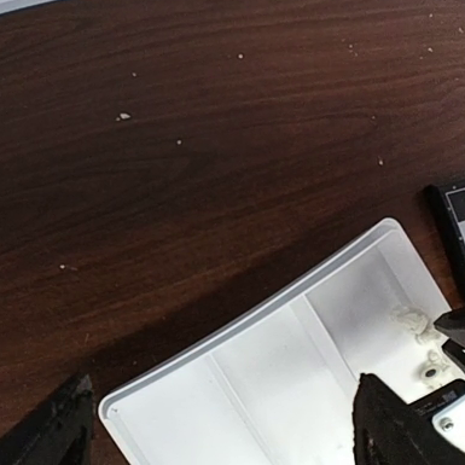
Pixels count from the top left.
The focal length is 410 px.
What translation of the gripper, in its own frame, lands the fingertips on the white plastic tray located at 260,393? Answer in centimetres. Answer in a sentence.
In the gripper's frame, the offset from the fingertips to the white plastic tray located at 260,393 is 2.7 centimetres to the right, 16.9 centimetres down and 12.7 centimetres forward.
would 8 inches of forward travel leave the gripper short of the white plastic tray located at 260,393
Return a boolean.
False
